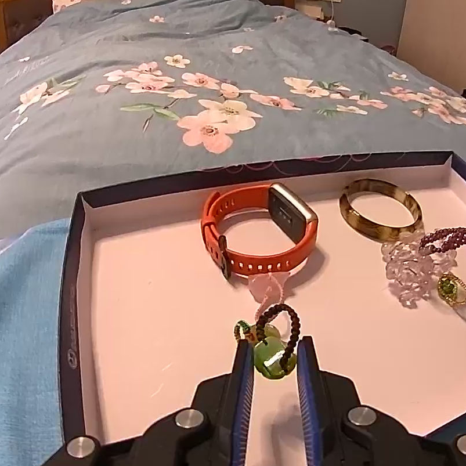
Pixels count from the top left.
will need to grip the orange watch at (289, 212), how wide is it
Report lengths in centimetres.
roughly 6.5 centimetres
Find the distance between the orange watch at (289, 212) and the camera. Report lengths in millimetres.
That's 214 millimetres.
